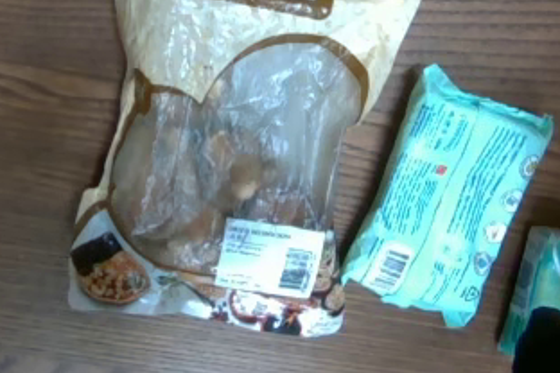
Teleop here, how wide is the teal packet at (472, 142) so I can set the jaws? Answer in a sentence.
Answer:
The teal packet at (472, 142) is approximately 0.072m in width.
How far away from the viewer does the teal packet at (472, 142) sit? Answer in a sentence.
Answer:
The teal packet at (472, 142) sits 0.292m from the camera.
